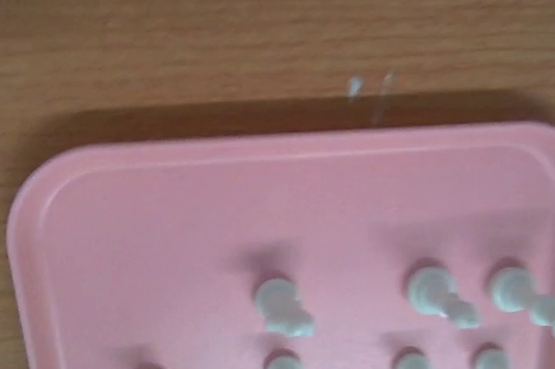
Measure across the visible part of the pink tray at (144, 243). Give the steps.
Real size ≈ 21.1 cm
Opposite edges: (27, 350), (536, 327)
Size in the image = sqrt((536 - 27)^2 + (350 - 327)^2) = 510 px
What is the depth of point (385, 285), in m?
0.203
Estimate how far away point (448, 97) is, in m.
0.187
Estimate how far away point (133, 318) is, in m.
0.196
